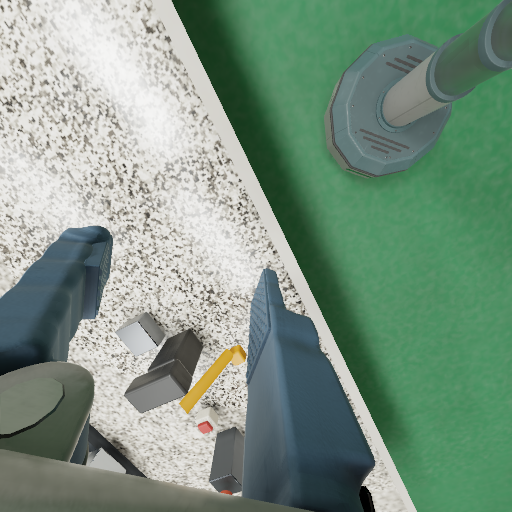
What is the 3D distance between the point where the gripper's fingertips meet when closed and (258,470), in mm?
100

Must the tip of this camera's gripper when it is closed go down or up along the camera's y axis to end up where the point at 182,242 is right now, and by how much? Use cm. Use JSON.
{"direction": "up", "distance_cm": 4.5}

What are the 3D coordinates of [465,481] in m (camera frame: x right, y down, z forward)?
(2.006, 2.160, 1.838)

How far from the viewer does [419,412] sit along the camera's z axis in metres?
1.58

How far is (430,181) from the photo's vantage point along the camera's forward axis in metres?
1.08

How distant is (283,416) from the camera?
0.04m

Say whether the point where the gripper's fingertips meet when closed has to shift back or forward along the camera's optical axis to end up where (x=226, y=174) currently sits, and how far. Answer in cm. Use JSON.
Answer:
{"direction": "forward", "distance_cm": 14.1}

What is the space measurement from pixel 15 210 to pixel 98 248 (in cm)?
36.9

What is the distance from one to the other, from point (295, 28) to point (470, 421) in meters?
3.02

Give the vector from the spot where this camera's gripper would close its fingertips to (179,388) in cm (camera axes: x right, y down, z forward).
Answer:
(-10.7, 16.3, 12.6)

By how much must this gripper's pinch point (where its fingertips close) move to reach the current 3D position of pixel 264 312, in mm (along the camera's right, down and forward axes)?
(4, 4, -53)

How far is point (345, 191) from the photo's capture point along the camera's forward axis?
109.5 cm

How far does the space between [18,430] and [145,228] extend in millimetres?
317

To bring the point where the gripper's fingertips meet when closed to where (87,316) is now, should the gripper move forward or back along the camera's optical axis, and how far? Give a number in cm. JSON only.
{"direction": "back", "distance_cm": 5.7}

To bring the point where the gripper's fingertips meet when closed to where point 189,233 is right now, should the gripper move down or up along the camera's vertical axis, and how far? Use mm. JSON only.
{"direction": "up", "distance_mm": 59}

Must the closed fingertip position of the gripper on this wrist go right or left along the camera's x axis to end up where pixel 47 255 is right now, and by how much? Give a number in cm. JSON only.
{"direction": "left", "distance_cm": 8.2}

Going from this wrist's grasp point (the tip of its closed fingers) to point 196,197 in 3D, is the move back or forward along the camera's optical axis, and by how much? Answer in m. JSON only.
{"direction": "forward", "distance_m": 0.151}

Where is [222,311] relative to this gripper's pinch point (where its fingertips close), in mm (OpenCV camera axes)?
(-61, 79, 207)

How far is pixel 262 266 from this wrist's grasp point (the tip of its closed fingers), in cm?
18.2

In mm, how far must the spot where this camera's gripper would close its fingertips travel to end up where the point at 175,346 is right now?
256
